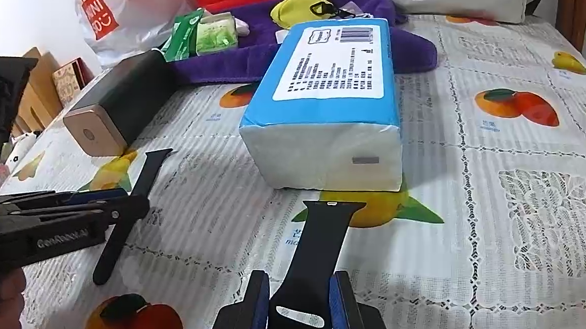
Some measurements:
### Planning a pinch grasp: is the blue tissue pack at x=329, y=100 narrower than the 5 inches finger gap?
yes

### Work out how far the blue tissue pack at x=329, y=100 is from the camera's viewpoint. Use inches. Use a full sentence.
The distance between the lens and the blue tissue pack at x=329, y=100 is 6.4 inches.

